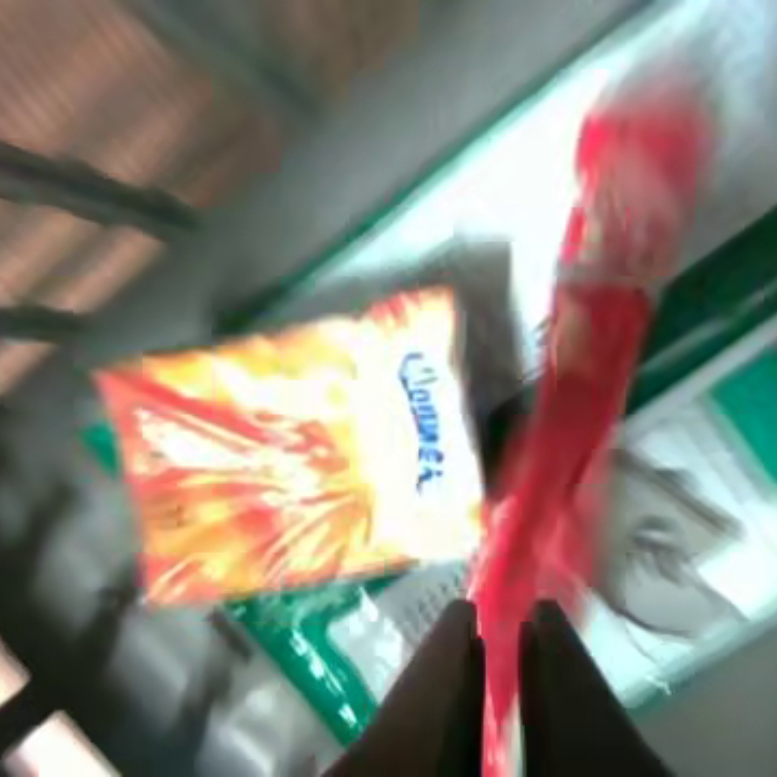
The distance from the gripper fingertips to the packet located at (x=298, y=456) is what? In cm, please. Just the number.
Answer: 5.9
